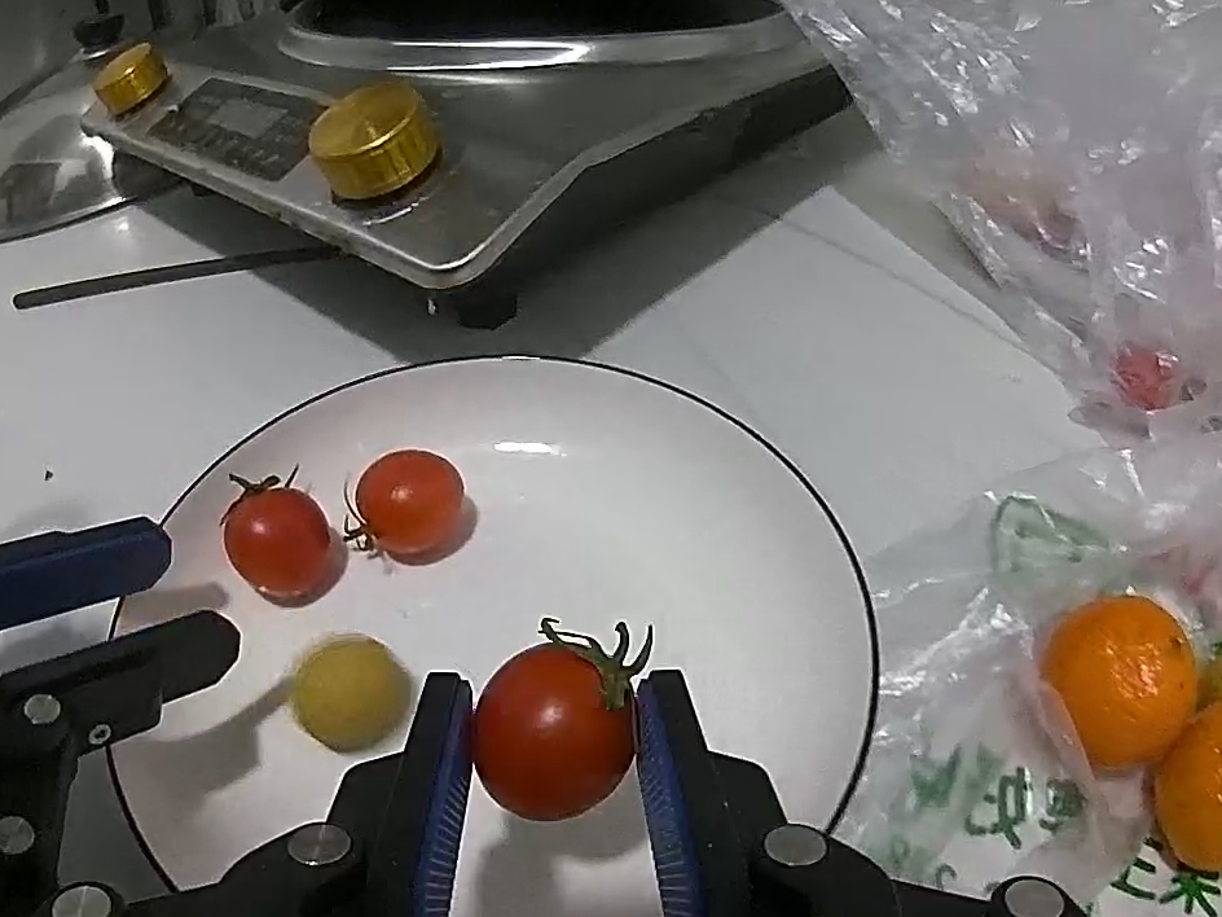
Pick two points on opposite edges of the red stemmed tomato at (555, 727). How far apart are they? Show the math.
Physical span ≈ 3.0 cm
Opposite edges: (541, 821), (570, 631)
Span in pixels = √((570 − 541)² + (821 − 631)²) = 192 px
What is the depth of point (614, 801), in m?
0.165
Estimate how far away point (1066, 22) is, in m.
0.202
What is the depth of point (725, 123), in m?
0.313
